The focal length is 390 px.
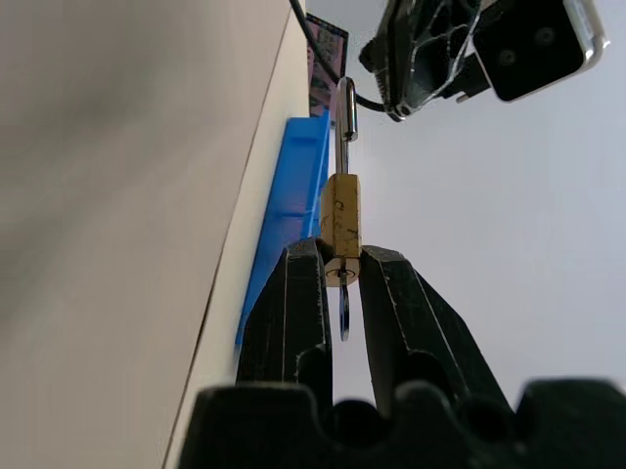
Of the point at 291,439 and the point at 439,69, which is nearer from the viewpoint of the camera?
the point at 291,439

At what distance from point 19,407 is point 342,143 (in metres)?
0.145

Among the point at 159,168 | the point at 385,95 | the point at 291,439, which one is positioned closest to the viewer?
the point at 291,439

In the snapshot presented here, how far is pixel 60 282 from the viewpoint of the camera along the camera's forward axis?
0.151m

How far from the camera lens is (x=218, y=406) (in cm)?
5.6

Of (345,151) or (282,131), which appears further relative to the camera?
(282,131)

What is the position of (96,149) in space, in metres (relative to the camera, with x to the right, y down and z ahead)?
(-0.086, -0.035, 0.160)

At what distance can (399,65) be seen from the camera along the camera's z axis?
0.115m

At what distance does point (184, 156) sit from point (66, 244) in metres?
0.104

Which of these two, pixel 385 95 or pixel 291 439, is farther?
pixel 385 95

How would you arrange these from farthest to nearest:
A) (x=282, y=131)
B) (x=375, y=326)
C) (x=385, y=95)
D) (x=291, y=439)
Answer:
(x=282, y=131) > (x=385, y=95) > (x=375, y=326) > (x=291, y=439)

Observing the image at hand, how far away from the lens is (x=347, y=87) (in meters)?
0.121

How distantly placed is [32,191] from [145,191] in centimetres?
6.9

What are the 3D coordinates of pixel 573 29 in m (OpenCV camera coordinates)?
(0.110, -0.084, 0.160)

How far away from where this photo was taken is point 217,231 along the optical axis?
0.319 metres

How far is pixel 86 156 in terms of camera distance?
15.6 cm

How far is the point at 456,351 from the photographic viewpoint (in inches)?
2.48

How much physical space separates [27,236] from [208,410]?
115 mm

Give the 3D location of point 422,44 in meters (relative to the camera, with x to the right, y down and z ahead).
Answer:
(0.035, -0.058, 0.119)

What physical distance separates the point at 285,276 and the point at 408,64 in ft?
0.256

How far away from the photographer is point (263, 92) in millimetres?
427

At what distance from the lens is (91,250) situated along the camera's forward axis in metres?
0.166
